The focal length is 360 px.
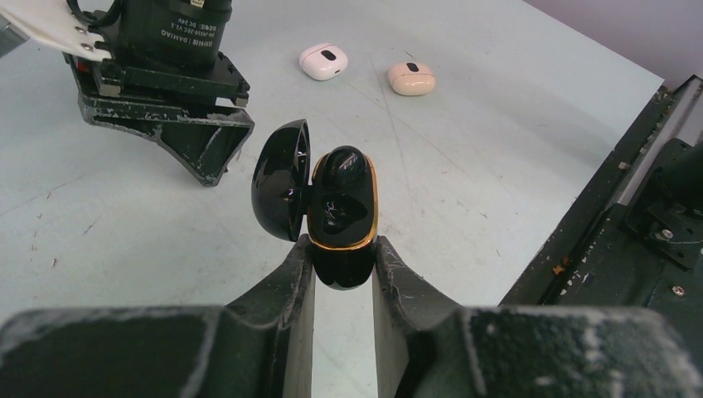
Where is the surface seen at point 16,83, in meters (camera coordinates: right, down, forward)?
(-0.322, -0.111, 0.338)

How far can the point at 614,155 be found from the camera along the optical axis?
1.434 ft

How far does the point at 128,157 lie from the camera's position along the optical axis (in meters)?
0.311

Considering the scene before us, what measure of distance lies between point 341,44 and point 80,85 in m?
0.334

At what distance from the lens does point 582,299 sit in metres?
0.302

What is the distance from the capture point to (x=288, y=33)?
1.497ft

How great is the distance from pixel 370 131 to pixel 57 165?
0.924 feet

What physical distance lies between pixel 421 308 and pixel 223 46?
43.2cm

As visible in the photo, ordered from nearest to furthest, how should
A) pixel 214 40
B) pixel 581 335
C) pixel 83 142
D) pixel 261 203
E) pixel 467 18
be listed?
pixel 581 335 < pixel 261 203 < pixel 214 40 < pixel 83 142 < pixel 467 18

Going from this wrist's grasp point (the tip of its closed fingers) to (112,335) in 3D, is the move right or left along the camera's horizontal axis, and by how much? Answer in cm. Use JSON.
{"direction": "left", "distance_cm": 2.0}

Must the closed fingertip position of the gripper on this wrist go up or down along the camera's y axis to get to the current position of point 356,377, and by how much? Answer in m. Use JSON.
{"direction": "down", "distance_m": 0.103}

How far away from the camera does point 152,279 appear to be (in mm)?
257

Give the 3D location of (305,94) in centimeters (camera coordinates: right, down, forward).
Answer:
(-5.4, -11.8, 39.6)

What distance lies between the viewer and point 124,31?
0.662ft

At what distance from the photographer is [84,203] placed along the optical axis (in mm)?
281

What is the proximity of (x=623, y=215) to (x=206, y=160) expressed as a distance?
403 mm

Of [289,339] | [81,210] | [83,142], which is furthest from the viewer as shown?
[83,142]

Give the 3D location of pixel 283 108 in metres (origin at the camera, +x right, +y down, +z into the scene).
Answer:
(-0.075, -0.097, 0.378)

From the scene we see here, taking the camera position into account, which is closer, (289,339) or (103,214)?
(289,339)

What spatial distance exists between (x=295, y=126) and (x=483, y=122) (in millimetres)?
347

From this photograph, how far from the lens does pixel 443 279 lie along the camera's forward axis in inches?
11.62

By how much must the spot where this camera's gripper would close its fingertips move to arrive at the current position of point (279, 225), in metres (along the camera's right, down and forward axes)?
(-0.020, -0.010, -0.044)

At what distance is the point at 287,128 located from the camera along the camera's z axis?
0.125 m

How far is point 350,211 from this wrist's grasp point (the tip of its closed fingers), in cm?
3.6

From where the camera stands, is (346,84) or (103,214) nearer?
(103,214)

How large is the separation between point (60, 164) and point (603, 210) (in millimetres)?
525

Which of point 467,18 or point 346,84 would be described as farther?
point 467,18
